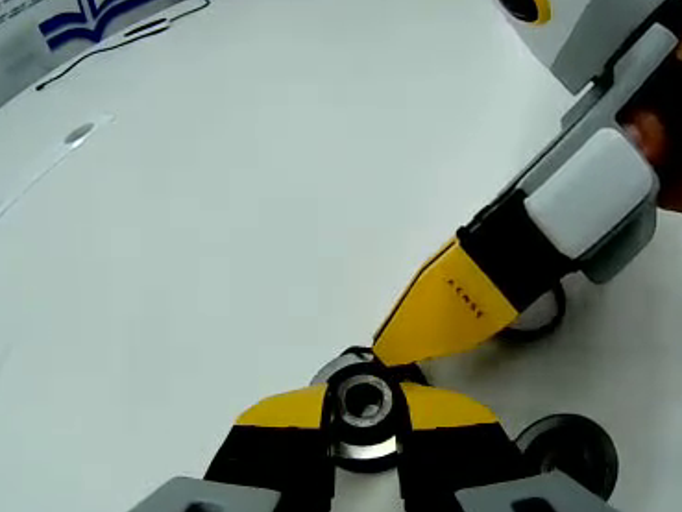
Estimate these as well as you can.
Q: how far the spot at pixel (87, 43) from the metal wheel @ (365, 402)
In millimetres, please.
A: roughly 2423 millimetres
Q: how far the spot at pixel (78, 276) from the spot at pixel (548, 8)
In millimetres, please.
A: roughly 287 millimetres
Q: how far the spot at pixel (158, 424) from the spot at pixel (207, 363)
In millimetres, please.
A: roughly 38 millimetres
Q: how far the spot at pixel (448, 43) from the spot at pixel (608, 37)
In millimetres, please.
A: roughly 344 millimetres
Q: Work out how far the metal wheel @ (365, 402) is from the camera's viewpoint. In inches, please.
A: roughly 5.1 inches
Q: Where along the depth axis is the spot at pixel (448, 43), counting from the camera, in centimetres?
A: roughly 38.3 centimetres
